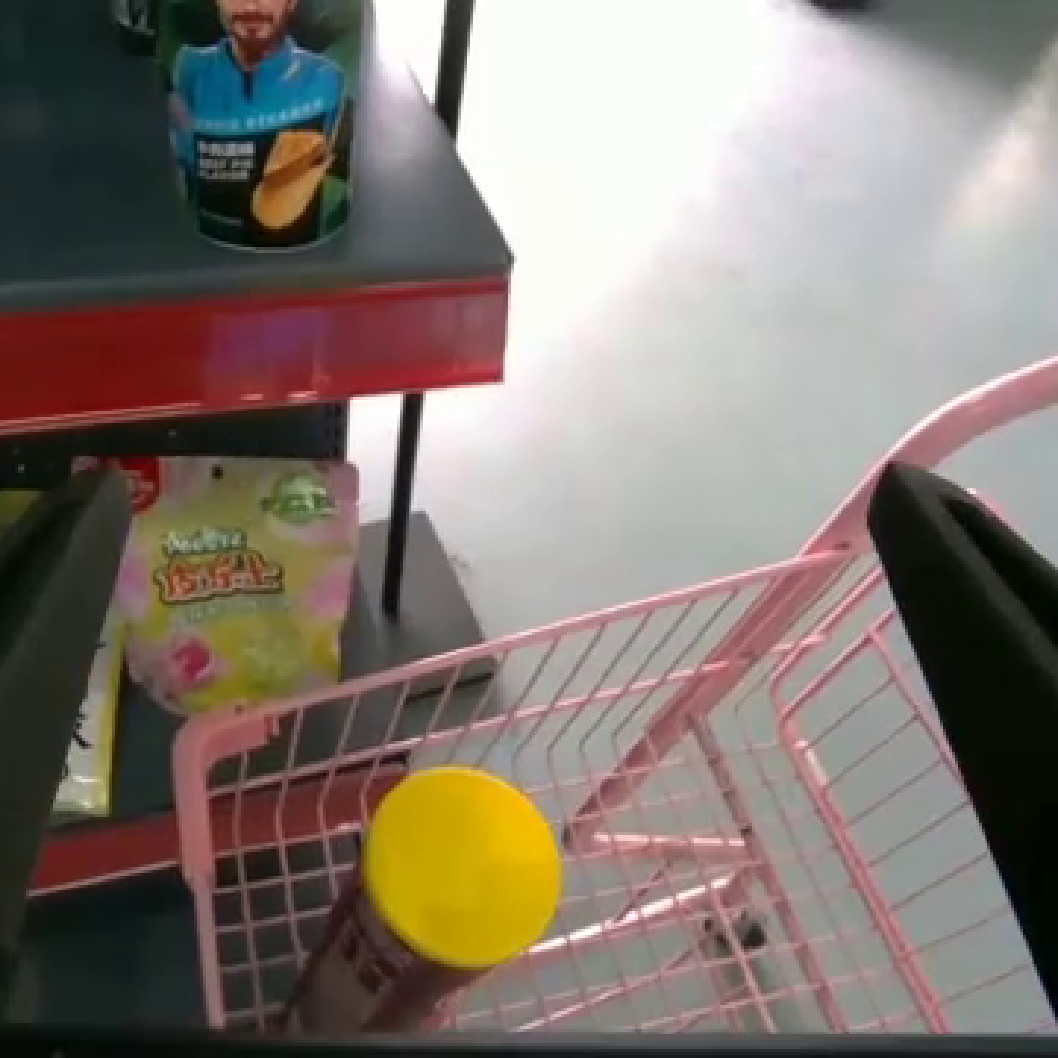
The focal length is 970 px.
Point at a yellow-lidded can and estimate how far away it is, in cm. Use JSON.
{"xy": [454, 894], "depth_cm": 32.2}
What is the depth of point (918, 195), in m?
2.237
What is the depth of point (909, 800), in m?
1.242
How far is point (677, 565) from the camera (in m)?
1.521
